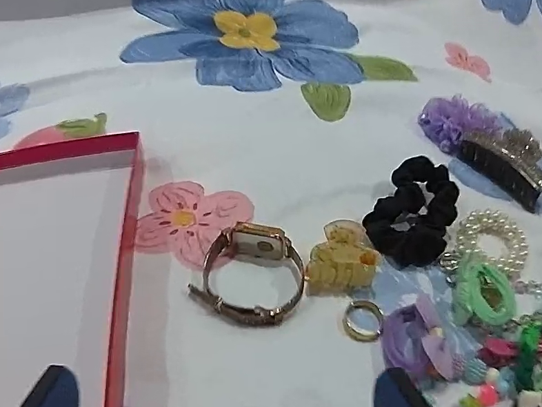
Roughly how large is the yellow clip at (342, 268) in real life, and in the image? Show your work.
Real span ~ 4.4 cm
Edges: (342, 296), (344, 220)
Span in the image = sqrt((344 - 342)**2 + (296 - 220)**2) = 76 px
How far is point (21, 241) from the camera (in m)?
0.267
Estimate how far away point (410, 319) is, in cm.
21.2
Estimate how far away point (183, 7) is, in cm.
44.6
